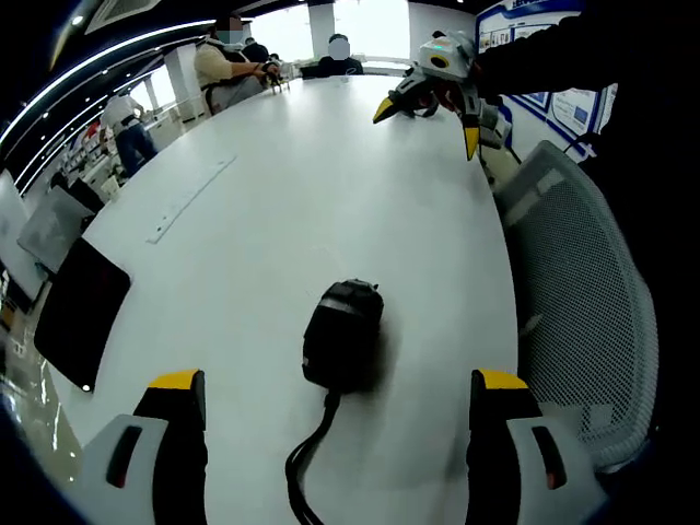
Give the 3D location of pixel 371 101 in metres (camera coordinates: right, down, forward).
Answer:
(0.105, -0.667, 0.752)

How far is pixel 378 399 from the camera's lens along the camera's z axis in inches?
7.40

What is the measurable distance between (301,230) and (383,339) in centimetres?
19.0

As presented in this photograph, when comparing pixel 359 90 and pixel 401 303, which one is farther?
pixel 359 90

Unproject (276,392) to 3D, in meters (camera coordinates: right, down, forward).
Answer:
(-0.068, 0.123, 0.196)

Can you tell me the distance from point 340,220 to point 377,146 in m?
0.269

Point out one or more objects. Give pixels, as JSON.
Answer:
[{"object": "wall boards", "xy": [571, 107]}]

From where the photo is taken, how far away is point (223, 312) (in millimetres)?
253

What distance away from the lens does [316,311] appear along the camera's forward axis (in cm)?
14.9

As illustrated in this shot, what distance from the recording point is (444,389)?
0.191m

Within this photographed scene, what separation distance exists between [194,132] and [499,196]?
1.197m

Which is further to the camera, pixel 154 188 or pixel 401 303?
pixel 154 188

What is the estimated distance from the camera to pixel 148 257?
0.317 meters

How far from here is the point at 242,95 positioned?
1.051m

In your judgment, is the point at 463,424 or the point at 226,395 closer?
the point at 463,424

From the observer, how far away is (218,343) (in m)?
0.227

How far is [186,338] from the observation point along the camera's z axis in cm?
22.9

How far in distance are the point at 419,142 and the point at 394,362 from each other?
502 mm
